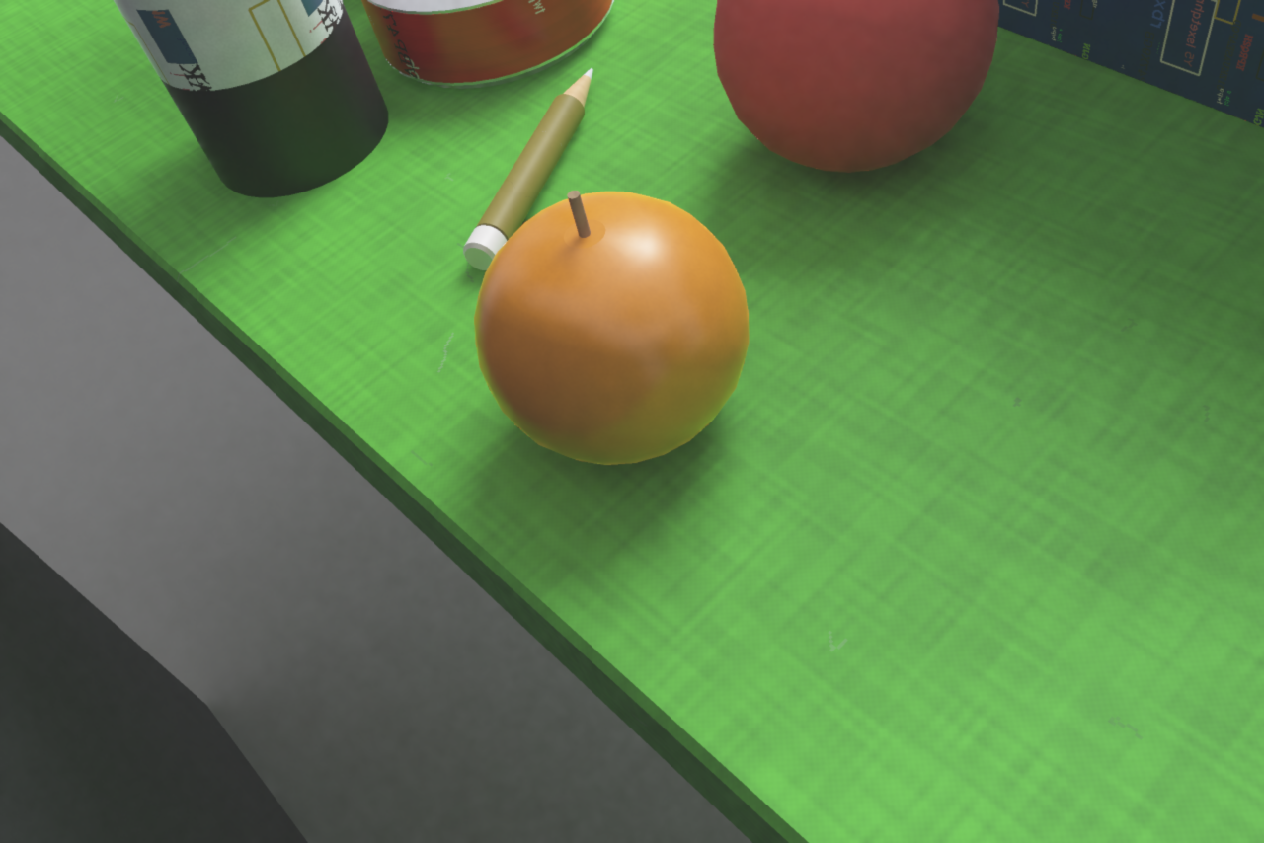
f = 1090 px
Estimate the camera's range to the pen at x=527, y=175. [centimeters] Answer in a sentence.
Relative to the camera, the pen at x=527, y=175 sits at a depth of 31.2 cm.
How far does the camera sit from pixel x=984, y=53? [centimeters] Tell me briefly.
The camera depth at pixel x=984, y=53 is 26.6 cm.
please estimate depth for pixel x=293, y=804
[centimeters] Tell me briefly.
The distance from the camera to pixel x=293, y=804 is 117.3 cm.
